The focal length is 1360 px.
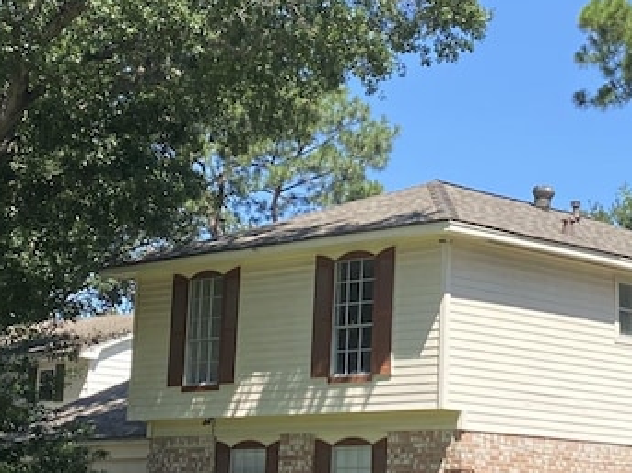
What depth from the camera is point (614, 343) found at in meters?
23.3

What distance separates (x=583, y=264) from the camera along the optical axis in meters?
22.9

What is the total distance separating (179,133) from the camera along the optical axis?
26.3 m

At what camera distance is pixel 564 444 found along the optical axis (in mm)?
22275

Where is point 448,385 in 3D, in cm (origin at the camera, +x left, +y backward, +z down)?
(-203, -2077, 229)

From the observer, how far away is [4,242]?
79.8 feet

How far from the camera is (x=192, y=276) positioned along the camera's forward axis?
2566 cm

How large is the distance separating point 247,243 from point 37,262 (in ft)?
12.7

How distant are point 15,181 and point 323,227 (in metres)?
5.95

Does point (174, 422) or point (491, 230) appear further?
point (174, 422)

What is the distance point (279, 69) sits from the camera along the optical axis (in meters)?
23.1

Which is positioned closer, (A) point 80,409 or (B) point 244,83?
(B) point 244,83

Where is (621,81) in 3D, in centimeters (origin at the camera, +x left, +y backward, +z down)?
(-684, -2999, -346)

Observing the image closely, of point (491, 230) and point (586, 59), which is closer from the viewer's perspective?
point (491, 230)

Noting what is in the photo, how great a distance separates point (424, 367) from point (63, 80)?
8008mm

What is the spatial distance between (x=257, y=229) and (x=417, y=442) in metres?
6.63

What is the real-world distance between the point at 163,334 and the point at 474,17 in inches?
341

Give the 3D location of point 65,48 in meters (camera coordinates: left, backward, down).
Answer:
(4.12, -22.50, -3.10)

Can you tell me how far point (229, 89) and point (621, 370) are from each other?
854 cm

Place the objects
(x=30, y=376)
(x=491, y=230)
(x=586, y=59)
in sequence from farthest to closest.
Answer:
1. (x=586, y=59)
2. (x=30, y=376)
3. (x=491, y=230)

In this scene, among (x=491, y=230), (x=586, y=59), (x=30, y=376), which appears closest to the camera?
(x=491, y=230)

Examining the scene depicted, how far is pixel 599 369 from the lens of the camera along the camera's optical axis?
75.4 feet

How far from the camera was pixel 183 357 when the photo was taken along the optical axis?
2532cm
